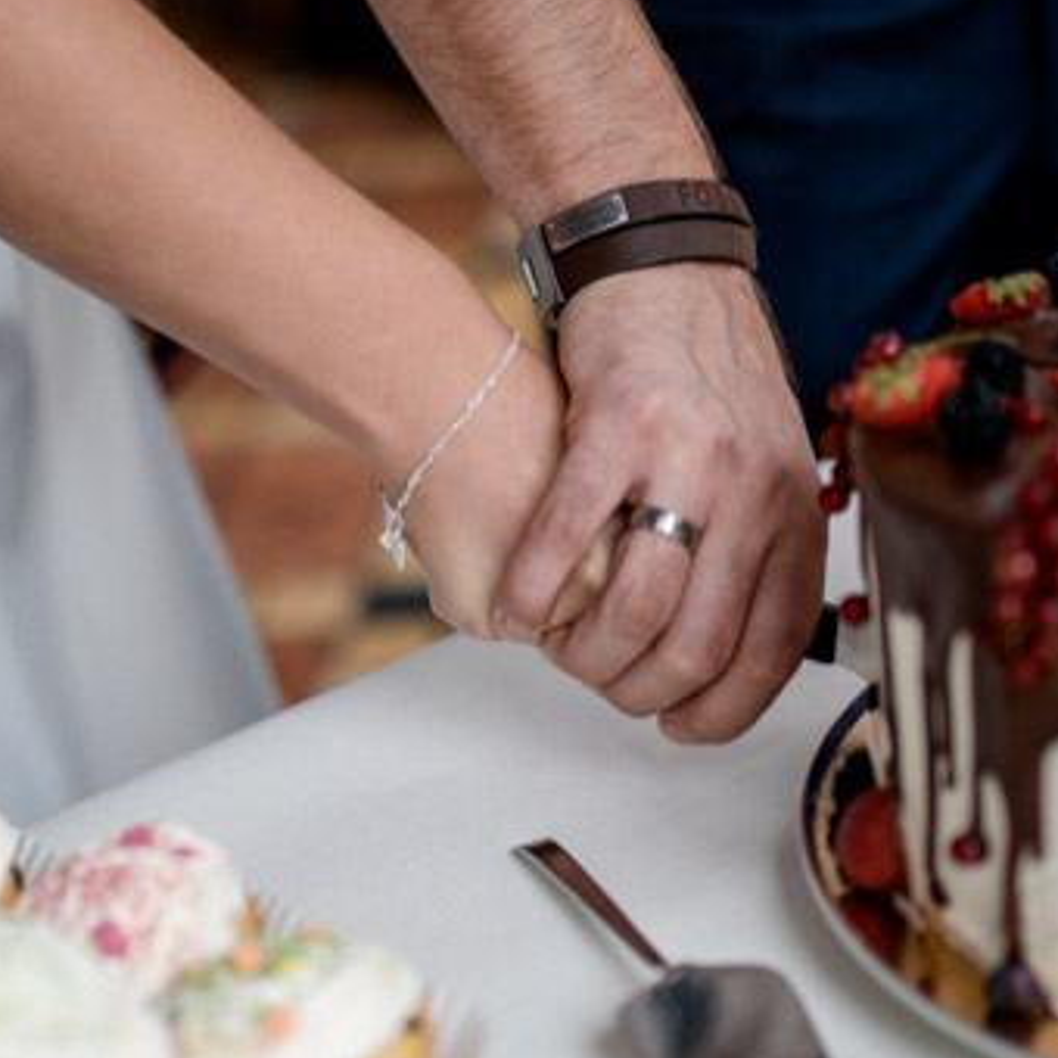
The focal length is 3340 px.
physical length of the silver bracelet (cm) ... 7.2
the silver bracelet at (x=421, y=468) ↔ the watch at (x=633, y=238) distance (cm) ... 9.9
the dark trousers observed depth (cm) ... 130.3
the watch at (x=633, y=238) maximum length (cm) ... 6.7
